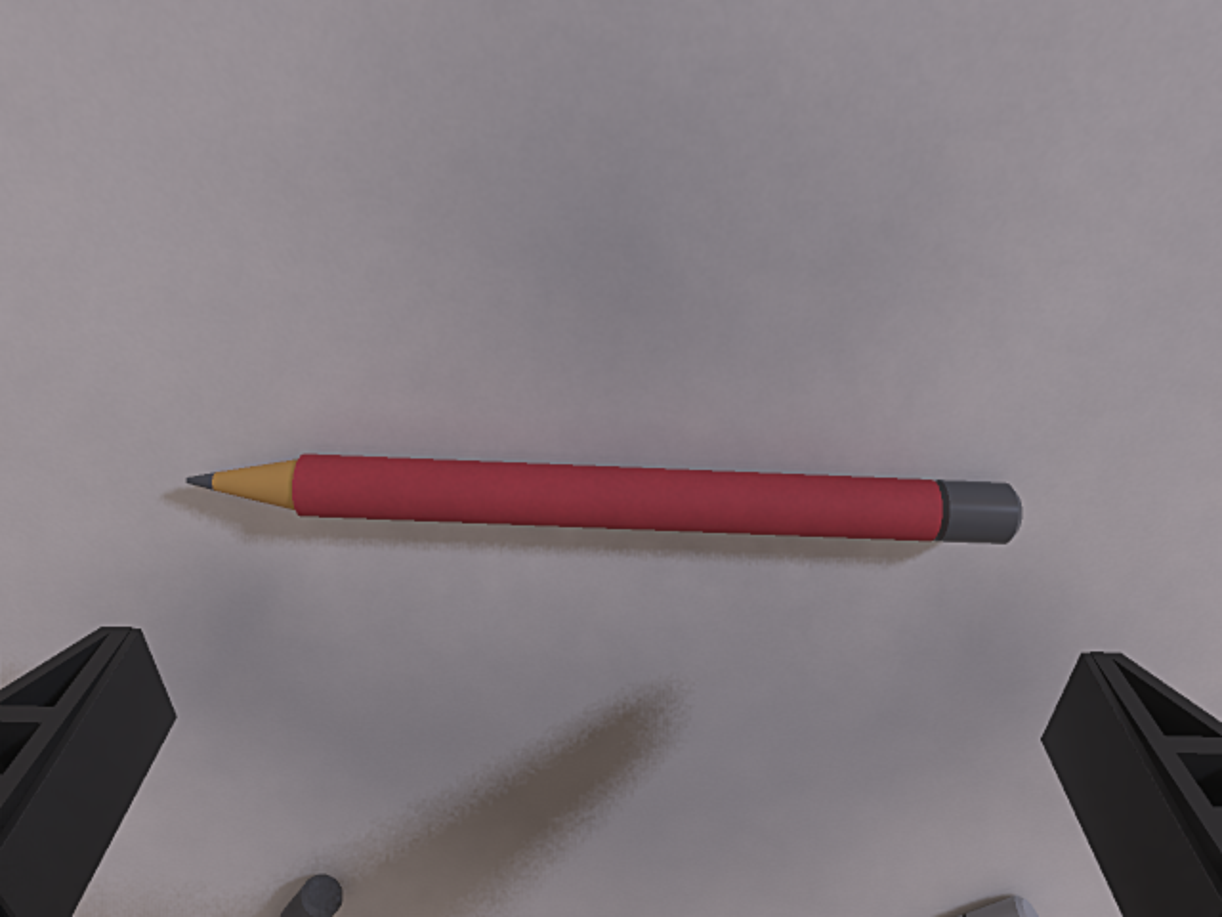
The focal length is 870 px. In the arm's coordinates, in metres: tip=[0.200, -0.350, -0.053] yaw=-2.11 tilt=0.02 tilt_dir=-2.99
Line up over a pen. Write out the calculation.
Pen: pixel (629, 497)
Where the gripper would land: (610, 515)
Gap right in the image ≈ 0.002 m
Gap up in the image ≈ 0.009 m
Image right, in the arm's axes = (cos(yaw), sin(yaw)) = (cos(-2.11), sin(-2.11)) = (-0.513, -0.858)
Image up, in the arm's axes = (-sin(yaw), cos(yaw)) = (0.858, -0.513)
Move = gap right * image right + gap up * image up = 0.002 * (-0.513, -0.858) + 0.009 * (0.858, -0.513) = (0.007, -0.006) m
New position = tip + move = (0.200, -0.350) + (0.007, -0.006) = (0.207, -0.356) m
Distance to move = sqrt(0.007^2 + (-0.006)^2) = 0.009 m
Lined up before the move (within 0.02 m)? 0.009 < 0.02, so yes
